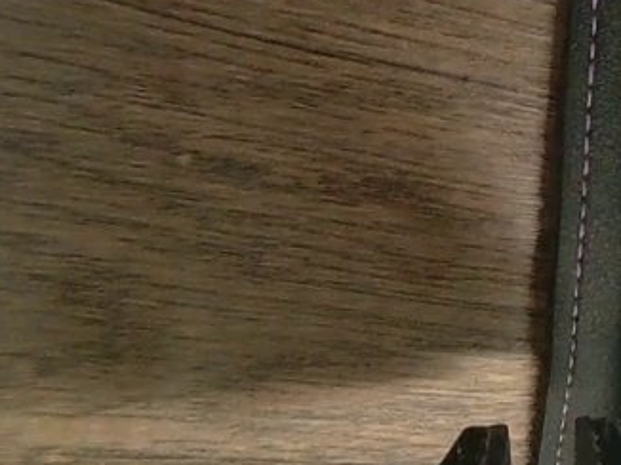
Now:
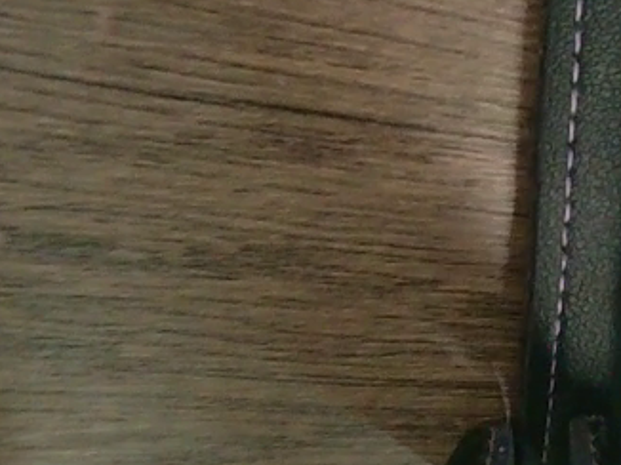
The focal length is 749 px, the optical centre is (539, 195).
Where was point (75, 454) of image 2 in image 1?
[217, 347]
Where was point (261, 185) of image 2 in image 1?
[383, 128]
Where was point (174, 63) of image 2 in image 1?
[328, 28]
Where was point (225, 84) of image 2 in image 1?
[364, 46]
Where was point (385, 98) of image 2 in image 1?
[482, 62]
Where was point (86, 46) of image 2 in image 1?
[267, 12]
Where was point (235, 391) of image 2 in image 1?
[345, 302]
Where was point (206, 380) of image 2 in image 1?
[324, 290]
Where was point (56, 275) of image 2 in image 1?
[222, 192]
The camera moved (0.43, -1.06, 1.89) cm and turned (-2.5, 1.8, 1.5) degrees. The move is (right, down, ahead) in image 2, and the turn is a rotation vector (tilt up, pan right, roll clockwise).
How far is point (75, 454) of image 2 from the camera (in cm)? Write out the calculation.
Match in image 1: (217, 347)
Lens distortion: too large to triangulate
Depth ≈ 7.8 cm
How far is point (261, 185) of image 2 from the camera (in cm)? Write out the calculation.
Match in image 1: (383, 128)
Lens distortion: small
Without the rotation = (383, 128) rotated by (2.5, -1.8, -1.5) degrees = (355, 99)
Disparity in x = 355 − 261 = 94 px
Pixels from centre = 355 − 539 = -184 px
Depth = (focal length × move right − pixels from centre × move ahead) / disparity = (749 × 0.43 − (-184) × 1.89) / 94 = (322.07 − (-347.76)) / 94 = 669.83 / 94 = 7.1 cm
